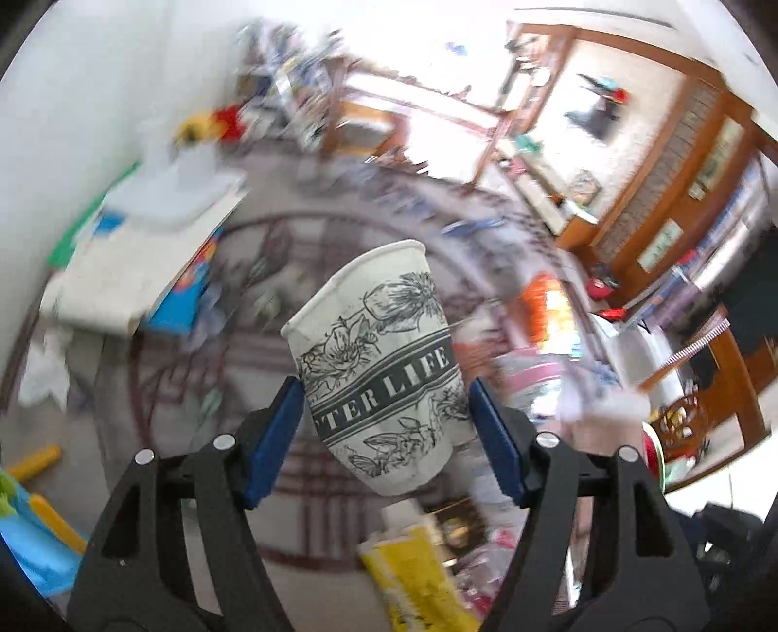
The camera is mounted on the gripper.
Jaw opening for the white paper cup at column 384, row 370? ~0.060 m
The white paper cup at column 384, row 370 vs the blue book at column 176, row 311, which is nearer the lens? the white paper cup
